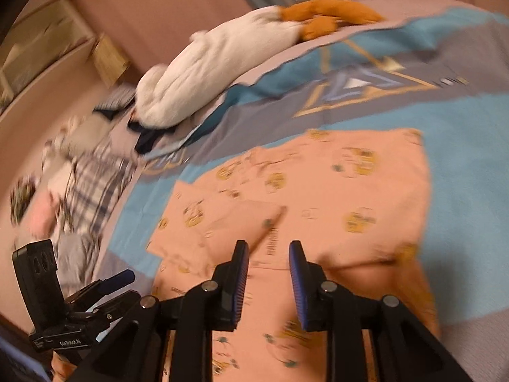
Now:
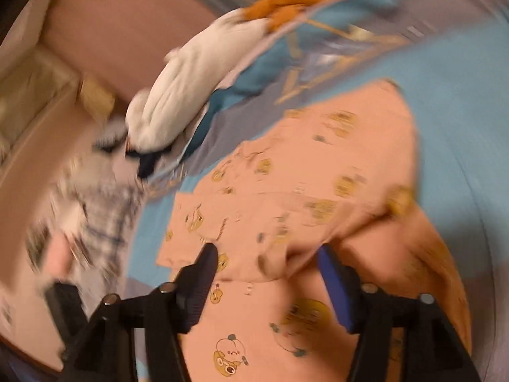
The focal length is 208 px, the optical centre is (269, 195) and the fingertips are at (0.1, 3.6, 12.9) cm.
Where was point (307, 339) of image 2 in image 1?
[300, 353]
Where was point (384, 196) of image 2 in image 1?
[392, 247]
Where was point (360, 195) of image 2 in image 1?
[367, 235]
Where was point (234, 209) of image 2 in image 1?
[238, 215]
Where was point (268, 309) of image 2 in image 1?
[264, 319]
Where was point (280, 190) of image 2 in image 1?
[290, 209]
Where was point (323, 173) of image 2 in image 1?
[336, 204]
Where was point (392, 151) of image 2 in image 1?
[404, 201]
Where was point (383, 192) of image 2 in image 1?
[390, 241]
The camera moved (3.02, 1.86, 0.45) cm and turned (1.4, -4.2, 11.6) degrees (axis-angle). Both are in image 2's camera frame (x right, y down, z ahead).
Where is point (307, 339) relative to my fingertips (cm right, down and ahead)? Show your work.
Match in image 1: (300, 353)
Lens distortion: too large to triangulate
Depth: about 11.5 cm
Right of the camera: about 2.6 cm
Down from the camera: about 9.7 cm
Offset = (right, down, depth) - fingertips = (2.6, 9.7, 11.5) - (0.1, 3.6, 12.9) = (2.5, 6.1, -1.4) cm
If I closed now, would that point be between the fingertips? no
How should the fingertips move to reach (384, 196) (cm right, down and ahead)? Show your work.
Match in image 1: (392, 247)
Lens distortion: too large to triangulate
Depth: about 12.1 cm
Right of the camera: about 7.6 cm
Down from the camera: about 0.1 cm
Offset = (right, down, depth) - fingertips = (7.6, 0.1, 12.1) - (0.1, 3.6, 12.9) = (7.5, -3.5, -0.8) cm
If I closed now, would that point be between the fingertips? no
